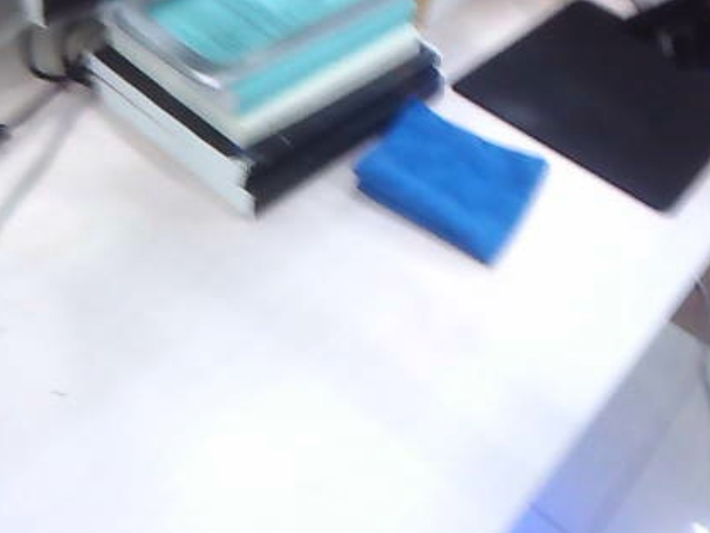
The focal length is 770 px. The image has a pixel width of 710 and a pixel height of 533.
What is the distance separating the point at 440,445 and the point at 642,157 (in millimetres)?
439

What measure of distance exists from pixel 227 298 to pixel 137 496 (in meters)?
0.18

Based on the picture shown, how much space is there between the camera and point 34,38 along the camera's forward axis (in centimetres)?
71.3

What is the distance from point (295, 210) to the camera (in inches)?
27.51

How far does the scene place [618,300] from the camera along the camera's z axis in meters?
0.70

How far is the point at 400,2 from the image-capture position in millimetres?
777

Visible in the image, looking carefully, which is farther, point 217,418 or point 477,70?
point 477,70

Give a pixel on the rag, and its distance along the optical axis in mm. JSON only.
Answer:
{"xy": [448, 176], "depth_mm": 752}

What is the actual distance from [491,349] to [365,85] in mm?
294

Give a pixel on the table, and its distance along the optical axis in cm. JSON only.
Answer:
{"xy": [259, 406], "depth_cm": 56.0}

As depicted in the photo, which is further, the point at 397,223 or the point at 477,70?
the point at 477,70

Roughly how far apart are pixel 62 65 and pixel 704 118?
704mm

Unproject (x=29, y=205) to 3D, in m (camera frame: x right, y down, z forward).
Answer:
(-0.275, -0.052, 0.642)

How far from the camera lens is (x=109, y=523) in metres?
0.48

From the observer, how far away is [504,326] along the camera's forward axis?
0.66 metres

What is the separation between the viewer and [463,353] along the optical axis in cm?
62.9

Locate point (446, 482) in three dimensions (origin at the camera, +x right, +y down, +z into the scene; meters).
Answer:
(0.065, 0.153, 0.550)

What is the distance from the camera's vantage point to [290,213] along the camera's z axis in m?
0.69

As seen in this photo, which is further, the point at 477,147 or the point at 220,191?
the point at 477,147
